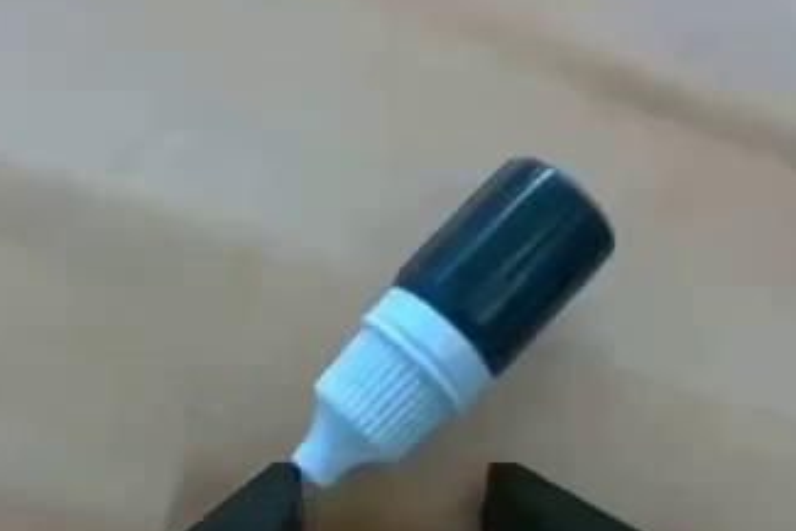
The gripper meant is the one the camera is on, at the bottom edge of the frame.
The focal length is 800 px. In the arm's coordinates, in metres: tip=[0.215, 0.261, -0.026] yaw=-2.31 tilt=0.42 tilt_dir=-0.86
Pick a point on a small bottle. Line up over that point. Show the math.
Small bottle: pixel (518, 250)
Where the gripper would land: (414, 504)
Offset right in the picture: about 0.007 m
Offset up in the picture: about 0.029 m
Picture right, in the arm's axes = (cos(yaw), sin(yaw)) = (cos(-2.31), sin(-2.31)) = (-0.674, -0.739)
Picture up, in the arm's axes = (-sin(yaw), cos(yaw)) = (0.739, -0.674)
Move = offset right * picture right + offset up * picture up = 0.007 * (-0.674, -0.739) + 0.029 * (0.739, -0.674) = (0.017, -0.025) m
New position = tip + move = (0.215, 0.261) + (0.017, -0.025) = (0.232, 0.236) m
Distance to move = sqrt(0.017^2 + (-0.025)^2) = 0.030 m
Already lined up (within 0.02 m)? 0.030 >= 0.02, so no
